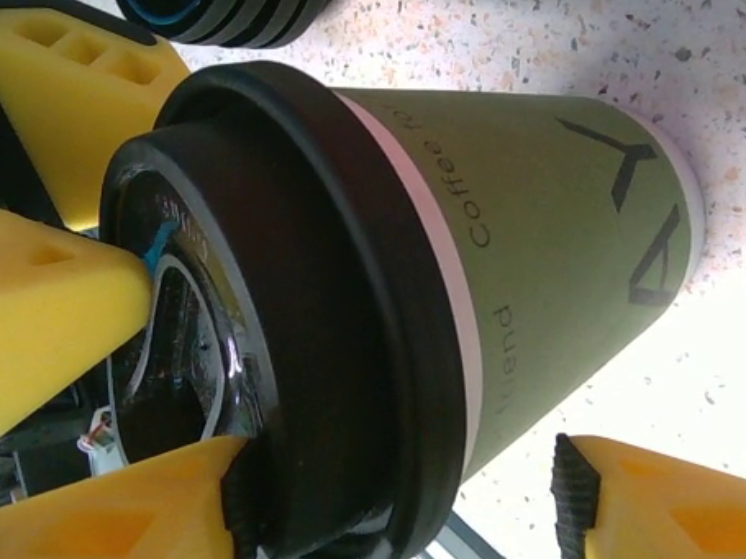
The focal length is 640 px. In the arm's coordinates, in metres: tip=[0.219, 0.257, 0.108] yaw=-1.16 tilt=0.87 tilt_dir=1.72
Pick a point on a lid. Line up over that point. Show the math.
Lid: pixel (348, 320)
Spot straight below the gripper: (408, 466)
Offset right in the picture ≈ 0.000 m
Offset up in the picture ≈ 0.026 m
Picture right, in the arm's axes = (cos(yaw), sin(yaw)) = (cos(-1.16), sin(-1.16)) = (0.399, -0.917)
Picture up, in the arm's axes = (-sin(yaw), cos(yaw)) = (0.917, 0.399)
Move = offset right · picture right + offset up · picture up = 0.000 · (0.399, -0.917) + 0.026 · (0.917, 0.399) = (0.024, 0.010) m
New position = tip + move = (0.219, 0.257) + (0.024, 0.010) = (0.243, 0.267) m
Distance to move = √(0.024² + 0.010²) = 0.026 m
Lined up already (within 0.02 m)? 0.026 ≥ 0.02, so no
